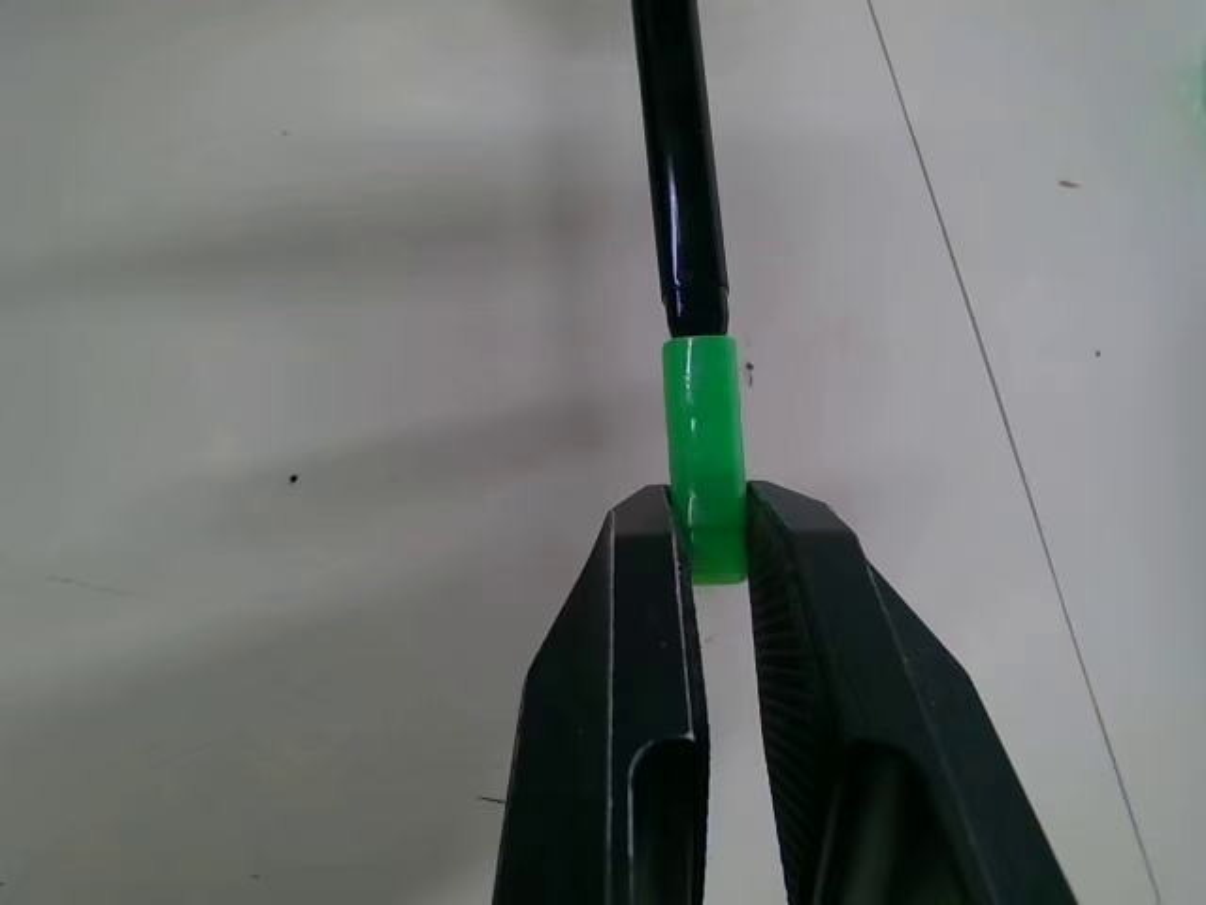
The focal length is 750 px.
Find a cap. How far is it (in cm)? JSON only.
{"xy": [705, 453], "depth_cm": 9.7}
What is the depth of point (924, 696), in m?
0.063
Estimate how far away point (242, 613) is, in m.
0.146
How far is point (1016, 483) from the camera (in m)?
0.241
